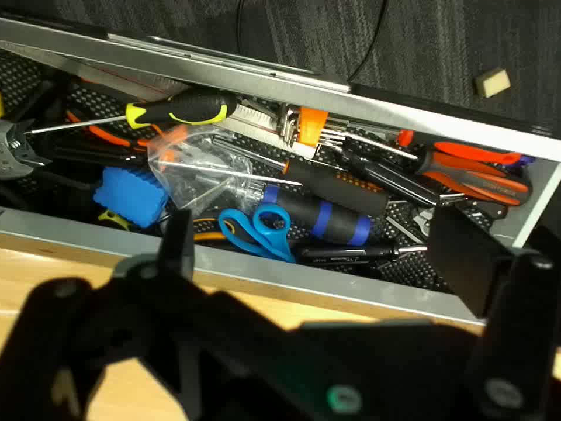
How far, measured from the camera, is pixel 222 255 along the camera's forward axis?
41.6cm

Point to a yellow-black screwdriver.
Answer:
[184,108]

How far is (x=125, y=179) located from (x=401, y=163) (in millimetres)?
270

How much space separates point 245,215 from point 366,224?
0.405 ft

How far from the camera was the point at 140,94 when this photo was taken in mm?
383

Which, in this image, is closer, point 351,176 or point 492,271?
point 492,271

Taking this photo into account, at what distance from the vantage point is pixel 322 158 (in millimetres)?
423

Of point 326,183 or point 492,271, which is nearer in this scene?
point 492,271

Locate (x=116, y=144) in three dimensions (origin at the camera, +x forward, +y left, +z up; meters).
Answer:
(0.407, 0.160, 0.064)

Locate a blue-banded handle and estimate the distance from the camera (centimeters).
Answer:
(316,213), 43.3 centimeters

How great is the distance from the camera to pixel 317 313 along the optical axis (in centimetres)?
39.1

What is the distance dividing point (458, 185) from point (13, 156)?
0.426 metres

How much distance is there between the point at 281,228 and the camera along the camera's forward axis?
1.442 feet

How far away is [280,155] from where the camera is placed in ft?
1.385

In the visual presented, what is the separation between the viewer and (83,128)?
40.4 cm

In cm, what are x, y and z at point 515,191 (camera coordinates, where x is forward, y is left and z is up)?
(41.0, -21.4, 1.7)

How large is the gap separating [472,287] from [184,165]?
0.314 meters

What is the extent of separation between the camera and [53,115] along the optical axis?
0.394 metres
